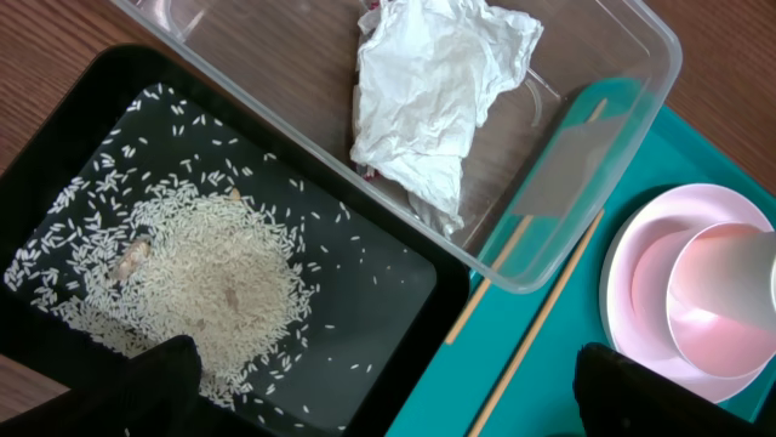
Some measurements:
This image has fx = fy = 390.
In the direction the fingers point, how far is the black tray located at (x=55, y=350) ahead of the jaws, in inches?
4.3 in
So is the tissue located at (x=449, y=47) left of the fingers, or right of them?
right
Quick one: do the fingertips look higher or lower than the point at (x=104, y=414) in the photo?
higher
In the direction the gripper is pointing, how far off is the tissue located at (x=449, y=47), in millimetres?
210 mm
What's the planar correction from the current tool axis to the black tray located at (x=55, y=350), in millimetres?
left by 207 mm and down by 106 mm
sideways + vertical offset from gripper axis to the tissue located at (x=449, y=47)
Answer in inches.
right by 1.5 in and up by 2.4 in
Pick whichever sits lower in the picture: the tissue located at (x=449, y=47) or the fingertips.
the fingertips
